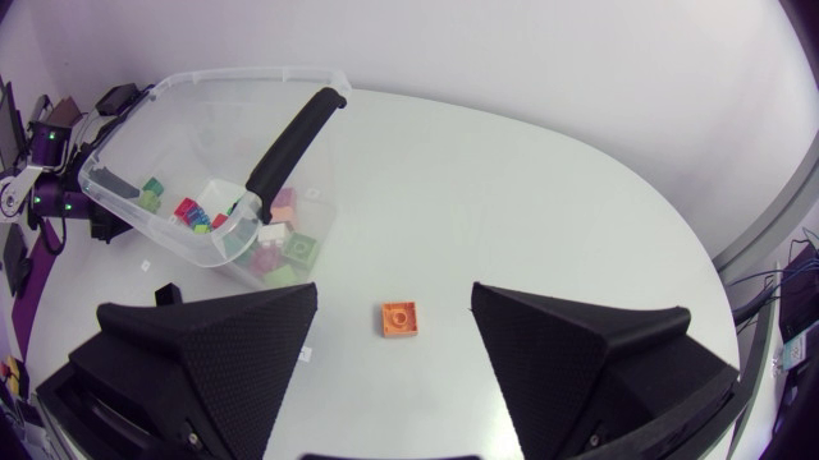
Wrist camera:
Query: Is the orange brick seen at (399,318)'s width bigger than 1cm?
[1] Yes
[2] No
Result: 1
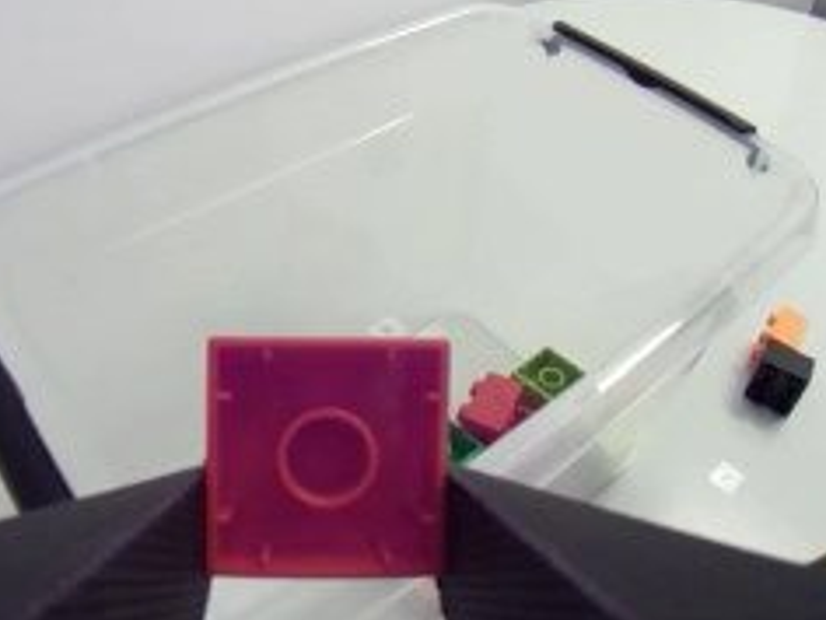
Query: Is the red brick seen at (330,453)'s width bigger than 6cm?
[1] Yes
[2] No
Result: 2
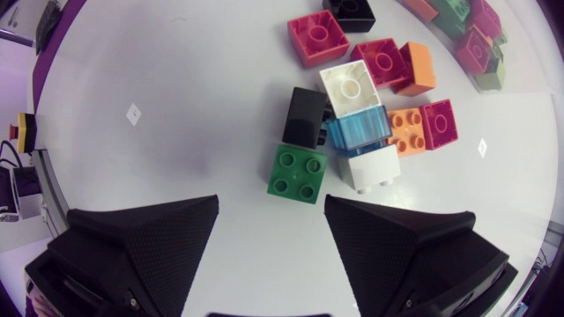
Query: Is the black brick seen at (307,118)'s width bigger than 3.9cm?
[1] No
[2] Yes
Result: 1
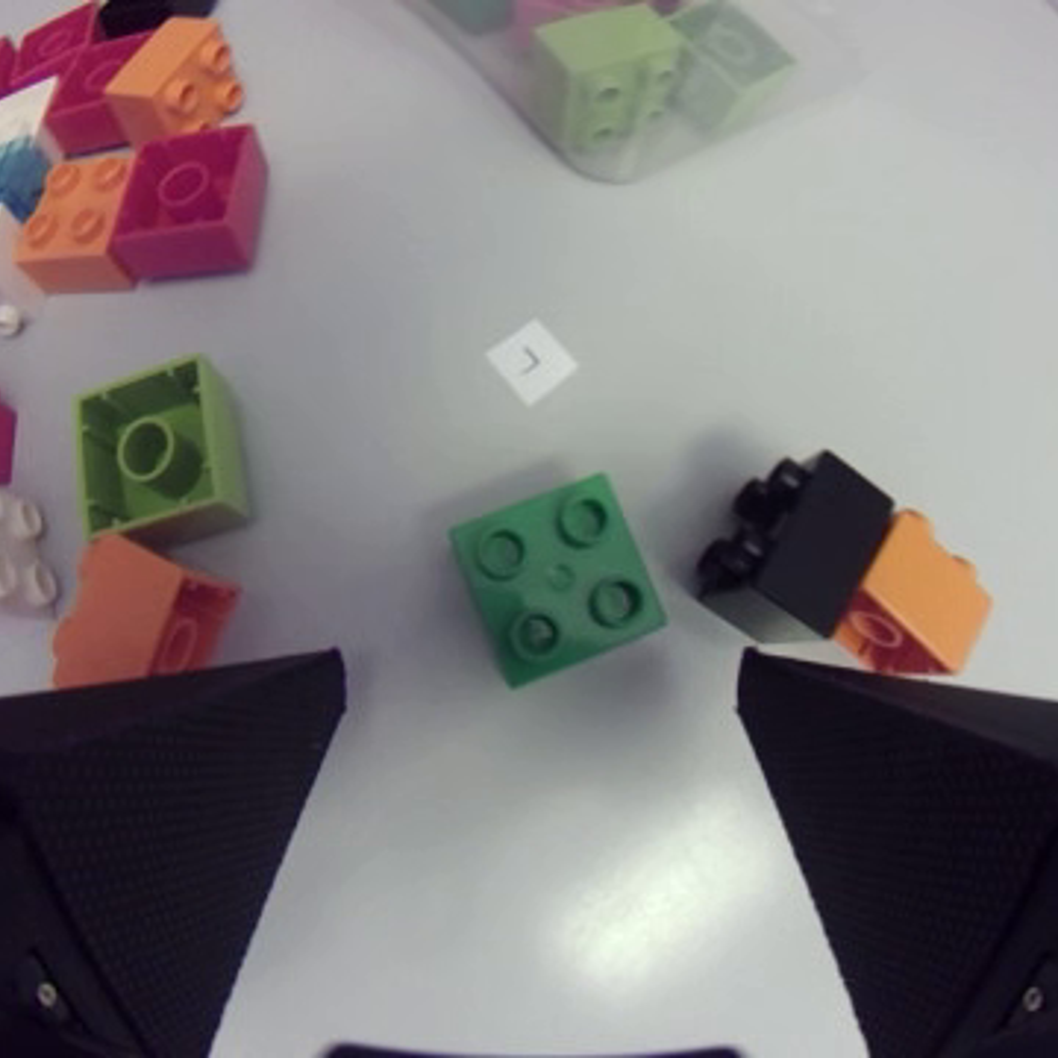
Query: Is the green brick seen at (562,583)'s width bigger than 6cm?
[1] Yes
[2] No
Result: 2
